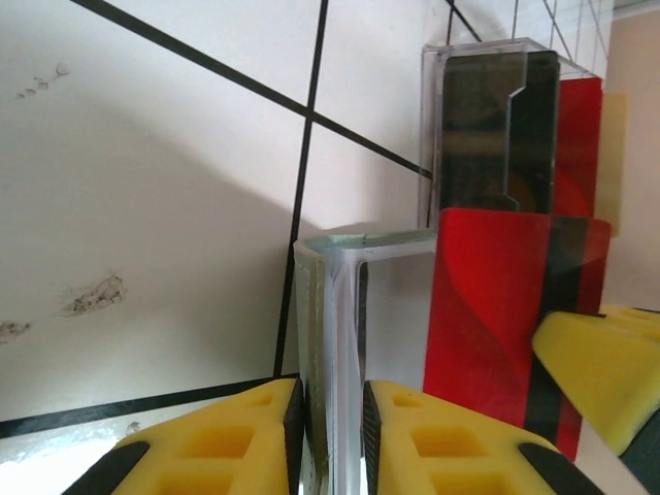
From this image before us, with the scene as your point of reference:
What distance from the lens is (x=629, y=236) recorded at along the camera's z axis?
60.9 cm

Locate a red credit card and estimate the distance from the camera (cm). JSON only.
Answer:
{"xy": [496, 309], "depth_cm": 14.2}

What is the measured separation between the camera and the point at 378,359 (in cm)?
17.7

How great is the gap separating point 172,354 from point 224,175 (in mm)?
56

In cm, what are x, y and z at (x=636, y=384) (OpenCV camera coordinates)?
(8.4, 3.7, 11.0)

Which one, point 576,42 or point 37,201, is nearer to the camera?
point 37,201

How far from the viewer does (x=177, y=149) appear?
11.5 centimetres

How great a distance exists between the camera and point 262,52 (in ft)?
0.441

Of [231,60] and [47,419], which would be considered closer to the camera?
[47,419]

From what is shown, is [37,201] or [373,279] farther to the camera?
[373,279]

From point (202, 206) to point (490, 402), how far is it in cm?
11.9

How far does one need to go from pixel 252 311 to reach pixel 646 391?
4.59 inches

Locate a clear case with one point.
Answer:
[490,124]

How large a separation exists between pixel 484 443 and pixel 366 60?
0.521ft

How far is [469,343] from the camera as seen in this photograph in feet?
0.478

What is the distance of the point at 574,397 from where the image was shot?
12.3 cm

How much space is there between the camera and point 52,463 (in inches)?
3.81

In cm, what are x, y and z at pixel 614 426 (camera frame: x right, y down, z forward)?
(8.0, 4.9, 11.3)

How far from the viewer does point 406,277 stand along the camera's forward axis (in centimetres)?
19.0
